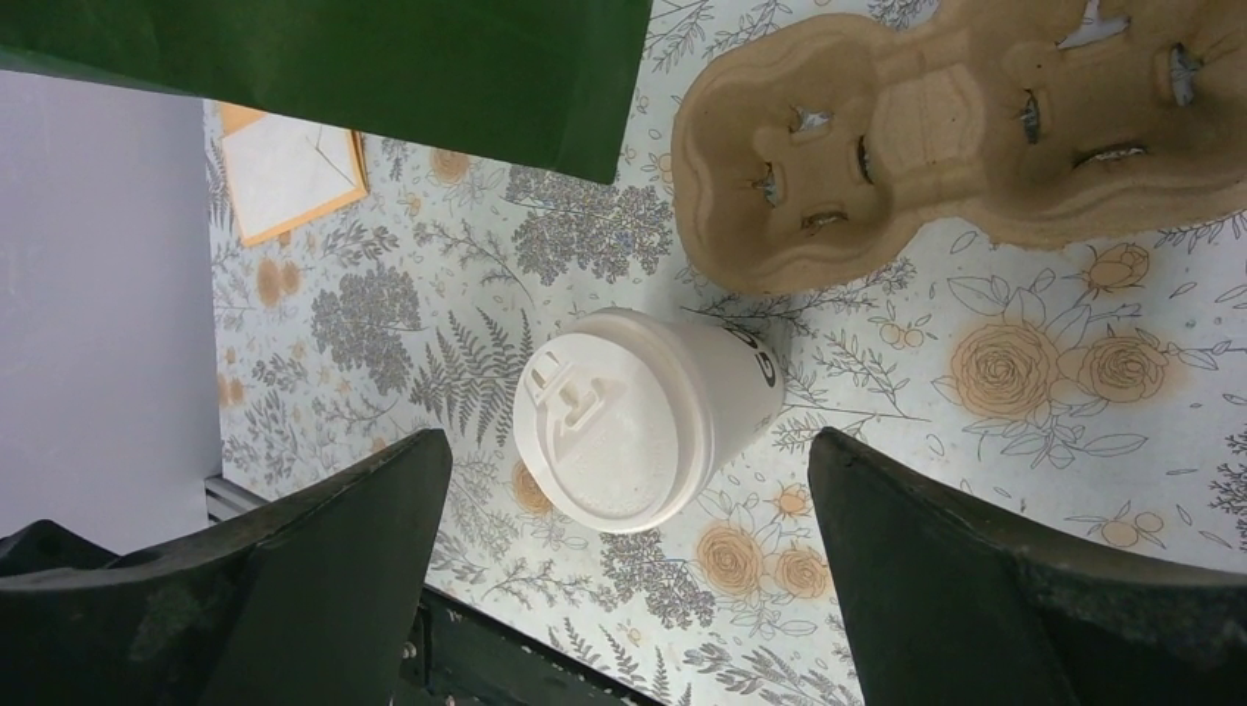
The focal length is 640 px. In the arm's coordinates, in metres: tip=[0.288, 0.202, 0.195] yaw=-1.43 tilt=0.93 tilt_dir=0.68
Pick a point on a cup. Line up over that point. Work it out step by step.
Cup: pixel (647, 396)
Going straight down, the gripper lands at: (857, 359)
Error right in the image ≈ -0.039 m
Error up in the image ≈ -0.003 m
Image right, in the arm's axes = (cos(yaw), sin(yaw)) = (cos(-1.43), sin(-1.43)) = (0.140, -0.990)
Image up, in the arm's axes = (-sin(yaw), cos(yaw)) = (0.990, 0.140)
Move = error right * image right + error up * image up = -0.039 * (0.140, -0.990) + (-0.003) * (0.990, 0.140) = (-0.008, 0.038) m
New position = tip + move = (0.288, 0.202) + (-0.008, 0.038) = (0.280, 0.240) m
Length of the move = sqrt((-0.008)^2 + 0.038^2) = 0.039 m
Lined up before moving (within 0.02 m)? 0.039 >= 0.02, so no
